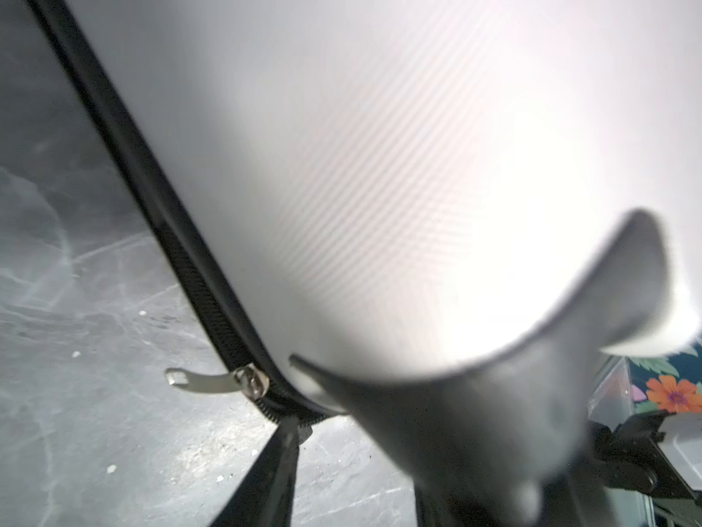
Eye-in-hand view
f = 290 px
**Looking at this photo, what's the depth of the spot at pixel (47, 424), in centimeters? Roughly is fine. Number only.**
18

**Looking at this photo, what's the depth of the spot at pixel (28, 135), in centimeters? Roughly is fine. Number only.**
18

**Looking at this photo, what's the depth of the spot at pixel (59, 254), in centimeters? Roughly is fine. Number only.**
19

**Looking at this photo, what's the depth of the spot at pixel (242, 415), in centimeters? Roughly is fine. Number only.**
23

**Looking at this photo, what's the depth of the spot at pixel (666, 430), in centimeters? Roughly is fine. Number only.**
33

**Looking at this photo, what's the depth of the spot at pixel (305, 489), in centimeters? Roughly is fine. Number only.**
26

